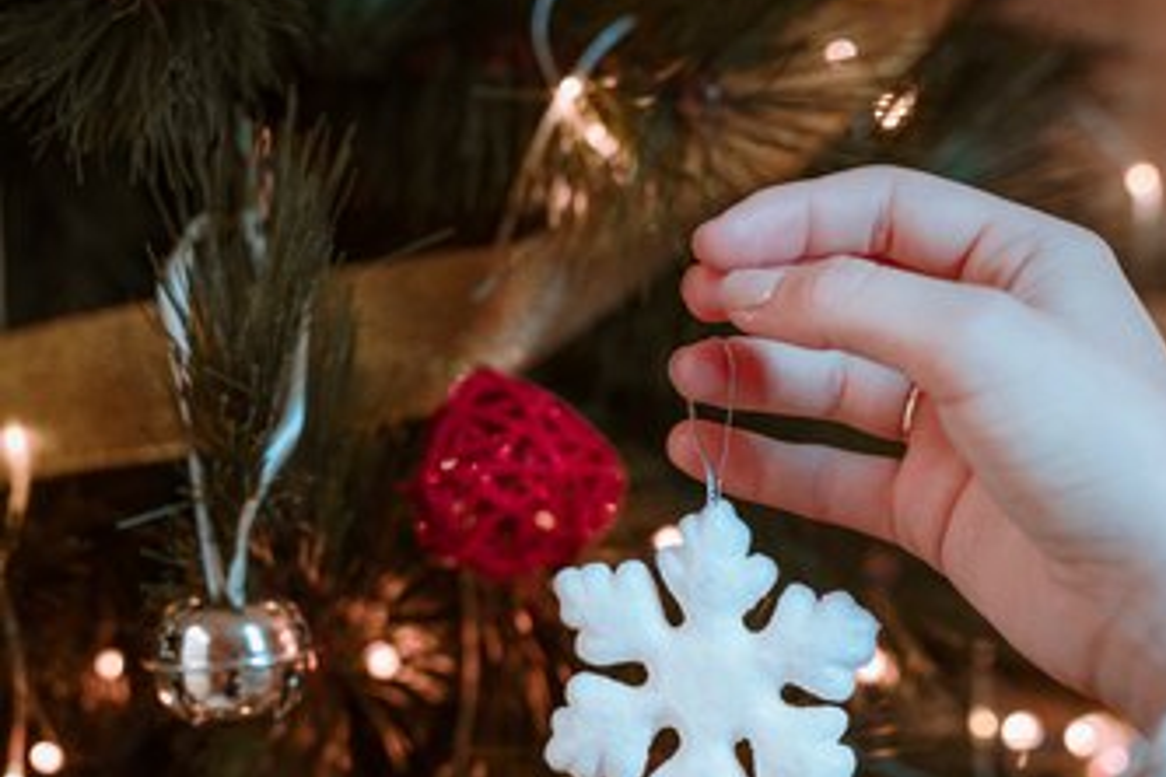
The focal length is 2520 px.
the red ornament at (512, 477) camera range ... 59.8 cm
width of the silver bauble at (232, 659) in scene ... 3.8 cm
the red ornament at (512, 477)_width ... 5.0 cm
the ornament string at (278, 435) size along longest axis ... 9.1 cm
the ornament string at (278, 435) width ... 3.0 cm
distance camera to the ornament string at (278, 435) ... 58.7 cm
